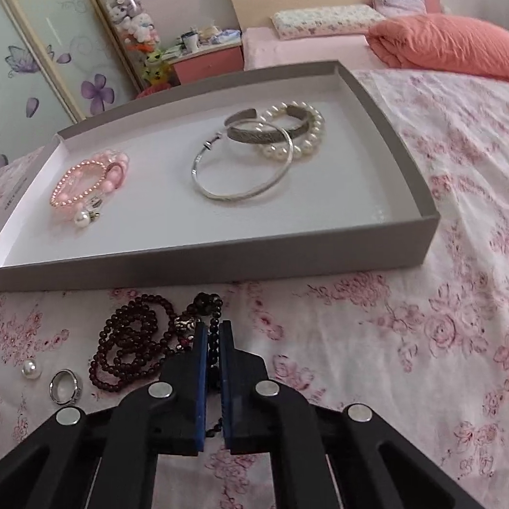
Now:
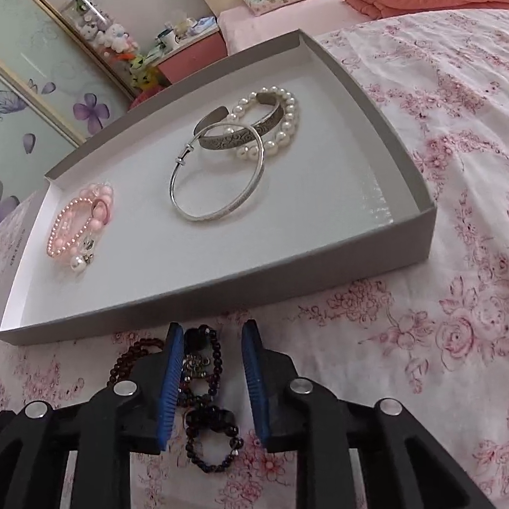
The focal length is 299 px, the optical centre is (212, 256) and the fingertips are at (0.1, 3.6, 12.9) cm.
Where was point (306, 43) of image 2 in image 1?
[340, 73]
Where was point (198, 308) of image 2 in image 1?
[210, 273]
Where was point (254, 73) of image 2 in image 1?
[285, 88]
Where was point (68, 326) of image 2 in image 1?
[61, 270]
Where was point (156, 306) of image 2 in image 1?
[167, 264]
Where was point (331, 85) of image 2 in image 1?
[356, 113]
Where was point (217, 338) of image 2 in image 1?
[223, 307]
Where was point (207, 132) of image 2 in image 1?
[239, 125]
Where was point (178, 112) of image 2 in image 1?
[208, 104]
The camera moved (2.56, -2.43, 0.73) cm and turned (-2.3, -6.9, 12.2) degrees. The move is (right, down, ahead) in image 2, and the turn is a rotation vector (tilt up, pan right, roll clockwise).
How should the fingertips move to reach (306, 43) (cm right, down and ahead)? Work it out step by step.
Match in image 1: (340, 73)
Lens distortion: significant, but it mostly cancels in the depth
With the camera's turn undone = (340, 73) rotated by (2.3, 6.9, -12.2) degrees = (342, 16)
Parallax in x = 342 − 306 = 36 px
Pixels from centre = 342 − 212 = 130 px
Depth = (focal length × move right − pixels from centre × move ahead) / parallax = (299 × 2.56 − 130 × 0.73) / 36 = (765.44 − 94.9) / 36 = 670.54 / 36 = 18.6 cm
Right of the camera ≈ 7.5 cm
Down from the camera ≈ -17.1 cm
Offset = (right, down, depth) − fingertips = (7.5, -17.1, 18.6) − (0.1, 3.6, 12.9) = (7.4, -20.7, 5.7) cm
Is that point where the fingertips would close? no
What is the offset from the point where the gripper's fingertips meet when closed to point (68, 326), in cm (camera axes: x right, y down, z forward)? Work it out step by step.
Match in image 1: (61, 270)
Lens distortion: too large to triangulate
Depth by eye ≈ 15.5 cm
Right of the camera ≈ -8.4 cm
Down from the camera ≈ 4.1 cm
Offset = (right, down, depth) − fingertips = (-8.4, 4.1, 15.5) − (0.1, 3.6, 12.9) = (-8.5, 0.5, 2.6) cm
Is that point where the fingertips would close? no
